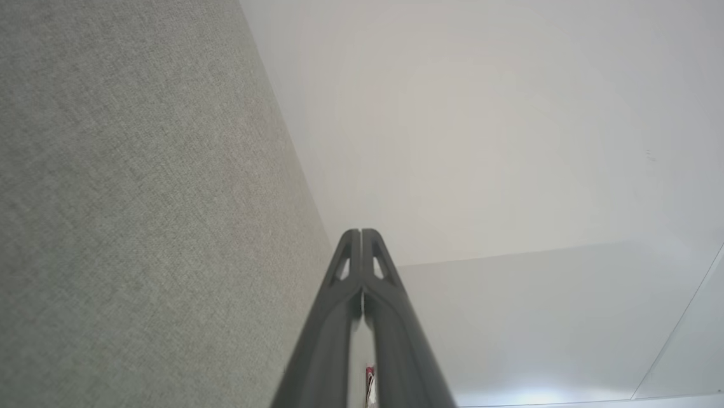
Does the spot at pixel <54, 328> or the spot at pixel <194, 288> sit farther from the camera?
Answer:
My answer is the spot at pixel <194, 288>.
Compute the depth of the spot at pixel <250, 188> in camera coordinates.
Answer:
I'd say 11.0 inches.
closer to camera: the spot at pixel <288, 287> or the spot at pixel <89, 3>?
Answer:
Pretty sure it's the spot at pixel <89, 3>.
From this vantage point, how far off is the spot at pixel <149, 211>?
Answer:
Looks like 6.8 inches.
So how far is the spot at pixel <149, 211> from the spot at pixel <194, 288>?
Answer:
Looks like 2.2 inches.
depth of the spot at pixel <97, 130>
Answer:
Looks like 5.8 inches.
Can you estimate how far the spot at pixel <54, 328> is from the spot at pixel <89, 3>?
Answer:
About 6.2 inches.
